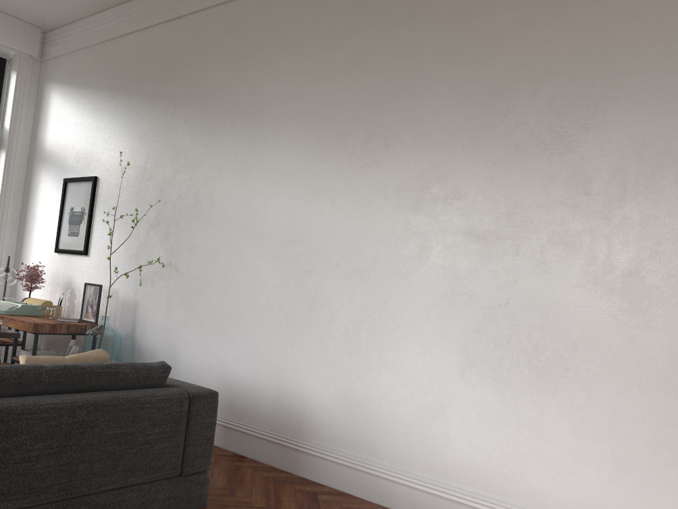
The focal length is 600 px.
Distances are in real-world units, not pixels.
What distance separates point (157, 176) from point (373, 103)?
7.90 feet

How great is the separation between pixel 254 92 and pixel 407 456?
3.02 metres

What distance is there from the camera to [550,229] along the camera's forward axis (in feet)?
10.7

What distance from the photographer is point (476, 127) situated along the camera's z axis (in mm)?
3603

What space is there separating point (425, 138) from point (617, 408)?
6.28 ft

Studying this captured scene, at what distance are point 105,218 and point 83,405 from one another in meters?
3.61

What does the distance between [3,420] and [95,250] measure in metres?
3.79

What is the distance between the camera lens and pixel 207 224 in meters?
5.01

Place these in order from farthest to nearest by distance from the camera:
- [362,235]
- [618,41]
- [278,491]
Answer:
[362,235] → [278,491] → [618,41]

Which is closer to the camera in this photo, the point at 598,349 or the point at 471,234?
the point at 598,349

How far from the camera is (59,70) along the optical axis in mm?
6941

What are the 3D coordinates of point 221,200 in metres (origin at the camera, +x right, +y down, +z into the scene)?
(-0.96, -0.44, 4.94)

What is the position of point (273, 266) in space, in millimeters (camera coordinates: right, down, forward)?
(-489, 92, 4489)

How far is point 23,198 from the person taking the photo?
713cm

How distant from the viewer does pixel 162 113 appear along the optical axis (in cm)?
560

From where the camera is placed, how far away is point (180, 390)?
127 inches

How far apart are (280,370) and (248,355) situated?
0.35 metres

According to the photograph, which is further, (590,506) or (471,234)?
(471,234)

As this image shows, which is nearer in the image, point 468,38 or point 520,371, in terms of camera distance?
point 520,371

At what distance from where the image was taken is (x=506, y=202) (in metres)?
3.43

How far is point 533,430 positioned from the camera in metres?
3.17

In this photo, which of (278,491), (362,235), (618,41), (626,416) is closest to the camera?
(626,416)

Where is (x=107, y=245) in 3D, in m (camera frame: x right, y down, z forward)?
(-2.09, -0.08, 5.41)
